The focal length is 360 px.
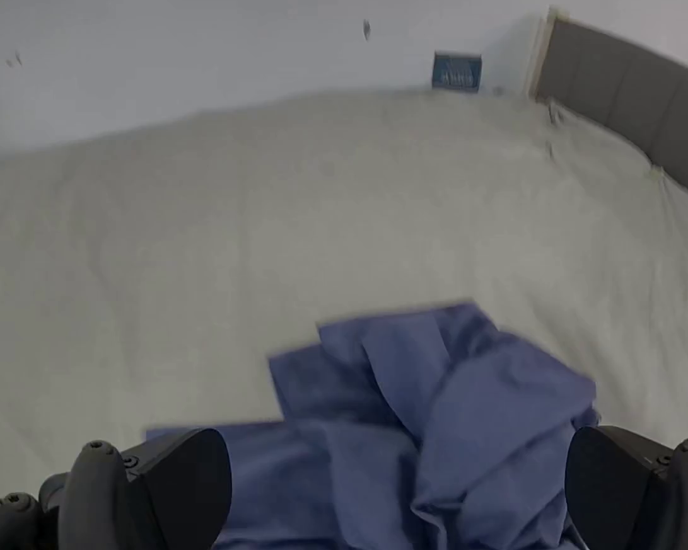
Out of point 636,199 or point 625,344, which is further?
point 636,199

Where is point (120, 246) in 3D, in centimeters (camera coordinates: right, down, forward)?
(-30.8, -3.6, 43.5)

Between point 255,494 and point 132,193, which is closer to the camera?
point 255,494

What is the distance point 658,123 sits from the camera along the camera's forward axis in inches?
22.45

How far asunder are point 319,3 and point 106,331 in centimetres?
87.4

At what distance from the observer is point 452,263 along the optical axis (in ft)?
1.372

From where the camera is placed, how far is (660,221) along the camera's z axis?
1.586ft

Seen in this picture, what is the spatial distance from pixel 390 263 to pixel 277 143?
1.234 feet

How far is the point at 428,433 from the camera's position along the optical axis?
23.1 centimetres

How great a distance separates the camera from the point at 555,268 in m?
0.414

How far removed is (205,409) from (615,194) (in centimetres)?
74.2

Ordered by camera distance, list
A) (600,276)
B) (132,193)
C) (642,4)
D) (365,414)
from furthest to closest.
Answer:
(642,4), (132,193), (600,276), (365,414)

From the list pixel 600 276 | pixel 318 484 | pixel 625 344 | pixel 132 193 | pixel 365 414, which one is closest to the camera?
pixel 318 484

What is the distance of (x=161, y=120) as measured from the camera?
0.837 m

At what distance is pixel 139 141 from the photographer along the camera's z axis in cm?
69.2

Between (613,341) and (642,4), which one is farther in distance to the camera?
(642,4)

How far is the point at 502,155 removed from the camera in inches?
24.83

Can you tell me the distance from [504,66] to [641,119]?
0.528 m

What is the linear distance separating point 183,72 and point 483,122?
771 mm

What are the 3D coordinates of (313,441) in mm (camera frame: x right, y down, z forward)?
(-27, 132, 265)

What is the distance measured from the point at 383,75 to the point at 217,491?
1.069 metres

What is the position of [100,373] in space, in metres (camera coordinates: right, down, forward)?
(-0.248, 0.098, 0.303)

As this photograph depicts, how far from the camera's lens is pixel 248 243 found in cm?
44.0
